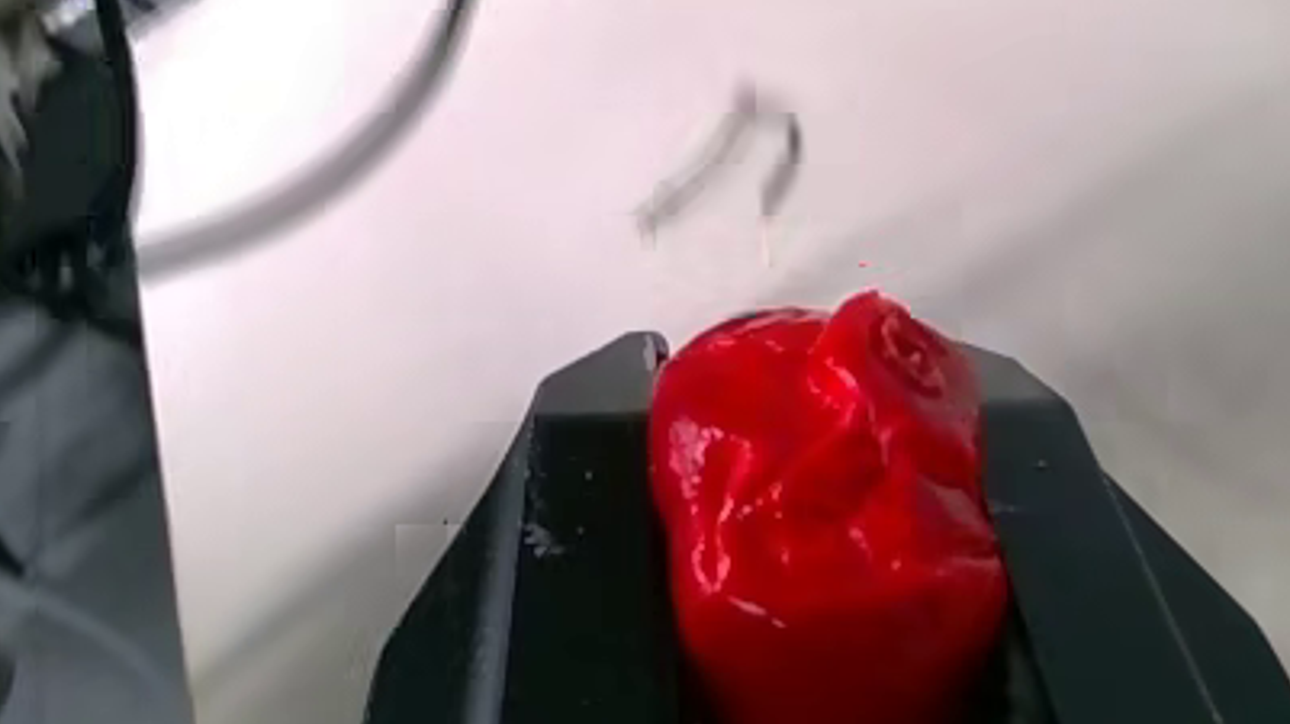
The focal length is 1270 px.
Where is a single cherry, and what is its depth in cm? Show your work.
Location: (825, 542)
Endpoints: (669, 593), (1002, 553)
Apparent span = sqrt((1002 - 669)**2 + (593 - 553)**2) = 335 px
Real span ~ 1.7 cm
Distance = focal length * real span / apparent span = 1270 * 1.7 / 335 = 6.4 cm
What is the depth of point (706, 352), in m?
0.076
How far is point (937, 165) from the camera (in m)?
0.317
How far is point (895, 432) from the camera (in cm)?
6.8
